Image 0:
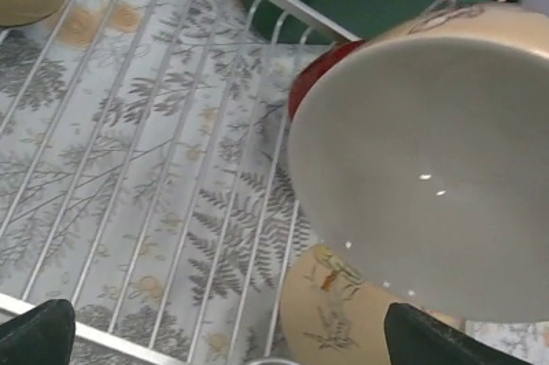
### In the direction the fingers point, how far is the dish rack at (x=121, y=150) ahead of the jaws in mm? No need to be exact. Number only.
211

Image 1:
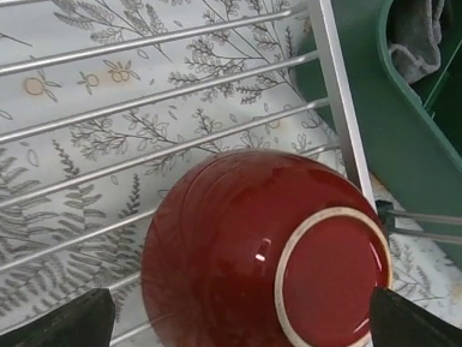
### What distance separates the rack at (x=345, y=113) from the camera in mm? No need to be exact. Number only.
229

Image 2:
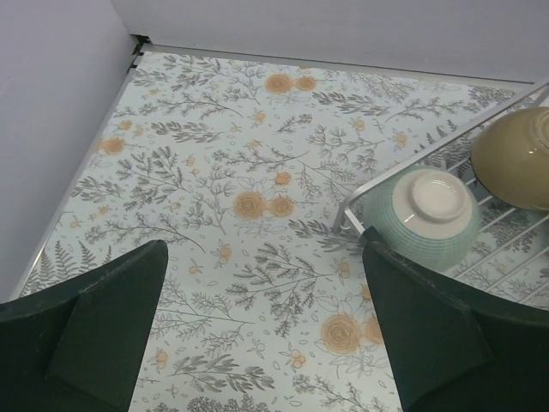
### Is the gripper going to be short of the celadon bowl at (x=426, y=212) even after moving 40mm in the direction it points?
Yes

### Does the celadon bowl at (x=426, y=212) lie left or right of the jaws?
right

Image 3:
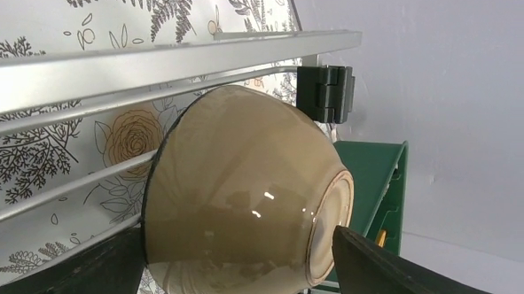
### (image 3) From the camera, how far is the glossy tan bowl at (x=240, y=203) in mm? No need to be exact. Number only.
121

